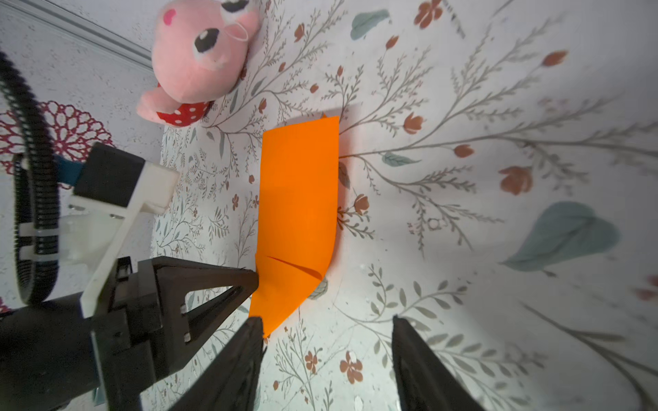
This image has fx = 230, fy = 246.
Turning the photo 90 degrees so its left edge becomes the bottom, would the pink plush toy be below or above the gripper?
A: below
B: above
A
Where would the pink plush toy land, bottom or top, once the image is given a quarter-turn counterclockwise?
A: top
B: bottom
B
